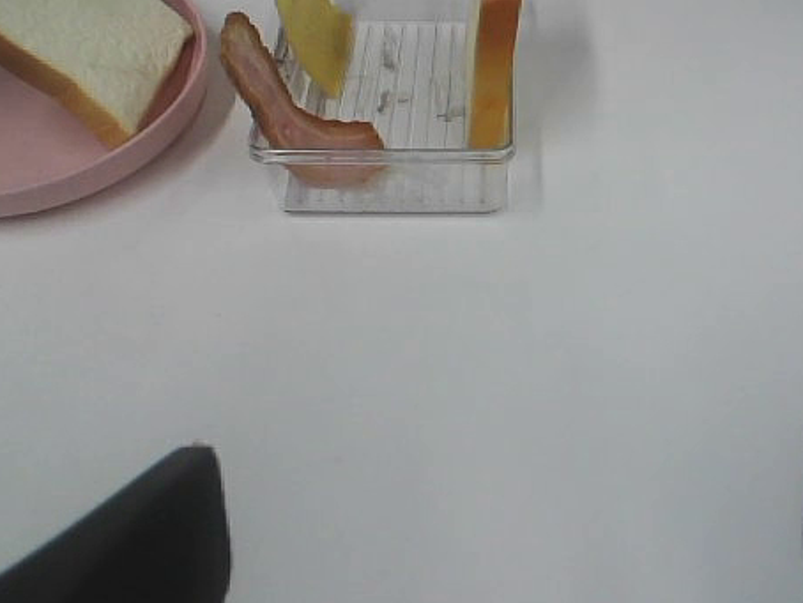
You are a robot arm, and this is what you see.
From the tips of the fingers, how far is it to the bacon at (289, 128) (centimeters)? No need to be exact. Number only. 36
